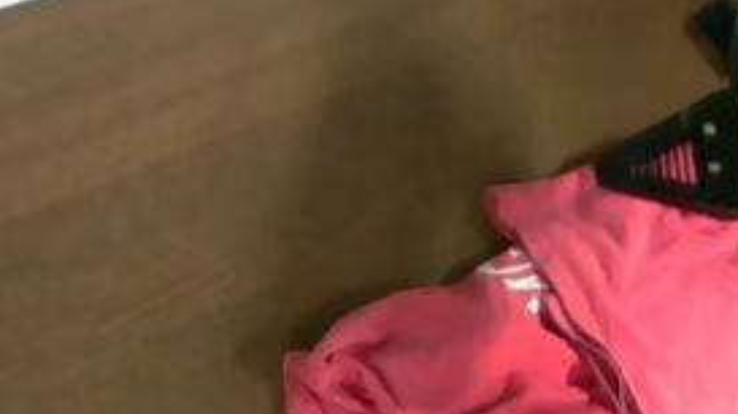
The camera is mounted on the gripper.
(1) What's the distance between point <736, 190> and point <98, 139>? Use centimetres.
Solution: 37.2 cm.
(2) How far off is point <736, 190> from whoever took this picture? Use centimetres.
Solution: 50.4 cm.
(3) I want to know how far point <712, 66> is from the camera. Use centimetres.
Solution: 78.0 cm.
(4) From where this photo was taken, how far away is point <555, 353>? Use centimetres.
Solution: 58.2 cm.
(5) Which is closer to where the photo was taken from, point <98, 139> or point <471, 101>?
Solution: Point <98, 139>.
(6) Distance of point <417, 50> from the lens? Use centimetres.
Solution: 68.0 cm.
